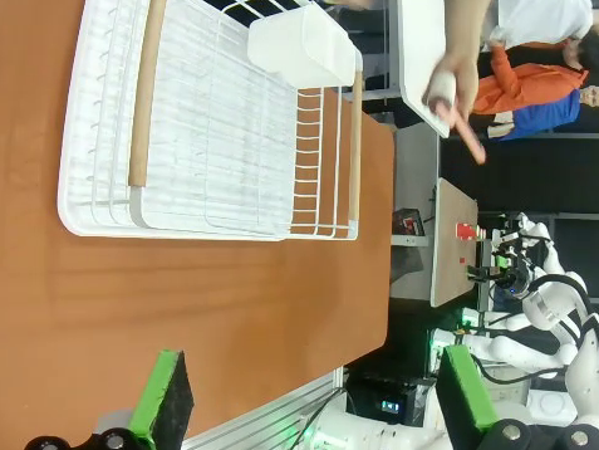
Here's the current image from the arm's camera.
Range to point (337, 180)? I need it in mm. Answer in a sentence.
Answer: In this image, the depth of point (337, 180) is roughly 865 millimetres.
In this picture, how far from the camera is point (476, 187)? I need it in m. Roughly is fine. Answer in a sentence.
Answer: The camera is separated from point (476, 187) by 3.85 metres.
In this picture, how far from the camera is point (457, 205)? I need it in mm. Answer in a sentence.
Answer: The estimated depth of point (457, 205) from the camera is 2345 millimetres.
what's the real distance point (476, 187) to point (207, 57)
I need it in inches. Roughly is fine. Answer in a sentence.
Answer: Measured in 3D, the distance from point (476, 187) to point (207, 57) is 145 inches.
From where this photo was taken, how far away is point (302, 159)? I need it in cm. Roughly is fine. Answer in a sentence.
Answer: The camera is separated from point (302, 159) by 80 centimetres.
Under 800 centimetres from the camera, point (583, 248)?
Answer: Yes
